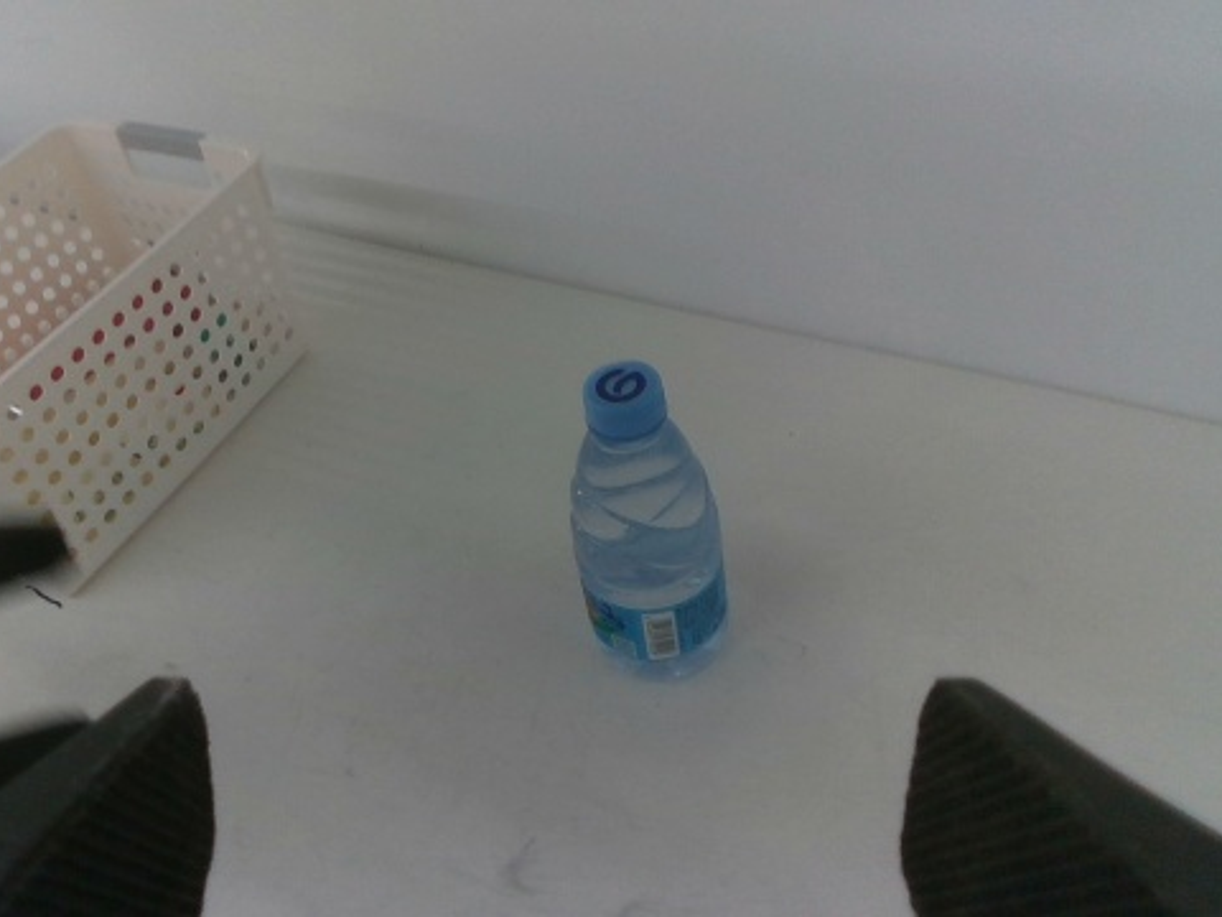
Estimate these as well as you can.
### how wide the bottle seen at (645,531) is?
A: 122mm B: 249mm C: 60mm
C: 60mm

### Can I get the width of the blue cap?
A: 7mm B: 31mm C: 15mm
B: 31mm

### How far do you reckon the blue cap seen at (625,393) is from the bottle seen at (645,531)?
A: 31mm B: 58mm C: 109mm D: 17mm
B: 58mm

